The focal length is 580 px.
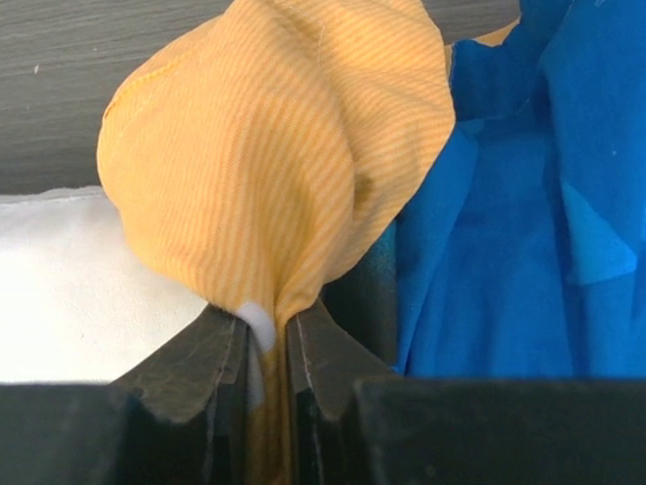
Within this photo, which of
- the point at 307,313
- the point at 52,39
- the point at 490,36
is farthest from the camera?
the point at 52,39

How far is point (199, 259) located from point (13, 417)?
0.279 feet

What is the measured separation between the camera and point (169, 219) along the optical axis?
12.6 cm

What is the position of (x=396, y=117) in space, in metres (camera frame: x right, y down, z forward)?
(0.019, -0.033, 0.152)

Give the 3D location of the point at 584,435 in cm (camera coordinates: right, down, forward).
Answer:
(1.5, 1.1, 3.4)

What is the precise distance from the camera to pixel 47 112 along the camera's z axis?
0.39 m

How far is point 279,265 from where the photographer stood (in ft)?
0.40

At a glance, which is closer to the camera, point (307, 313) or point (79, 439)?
point (79, 439)

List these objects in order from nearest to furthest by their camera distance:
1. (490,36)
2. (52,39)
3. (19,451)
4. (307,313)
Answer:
(19,451) → (307,313) → (490,36) → (52,39)

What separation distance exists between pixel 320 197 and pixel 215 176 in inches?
0.94

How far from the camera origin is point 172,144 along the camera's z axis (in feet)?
0.44

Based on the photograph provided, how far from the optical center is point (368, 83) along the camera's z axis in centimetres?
15.5

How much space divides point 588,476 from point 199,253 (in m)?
0.09

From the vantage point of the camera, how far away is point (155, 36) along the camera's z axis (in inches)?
14.68

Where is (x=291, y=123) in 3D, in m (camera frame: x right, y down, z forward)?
(-0.007, -0.027, 0.129)

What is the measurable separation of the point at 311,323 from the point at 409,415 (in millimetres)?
75

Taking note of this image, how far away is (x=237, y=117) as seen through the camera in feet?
0.42

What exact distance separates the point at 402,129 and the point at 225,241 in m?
0.06

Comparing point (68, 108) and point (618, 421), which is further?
point (68, 108)

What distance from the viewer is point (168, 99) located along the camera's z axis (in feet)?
0.47

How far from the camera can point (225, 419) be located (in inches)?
2.96

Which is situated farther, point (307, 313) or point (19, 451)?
point (307, 313)

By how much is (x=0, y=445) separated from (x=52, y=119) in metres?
0.41
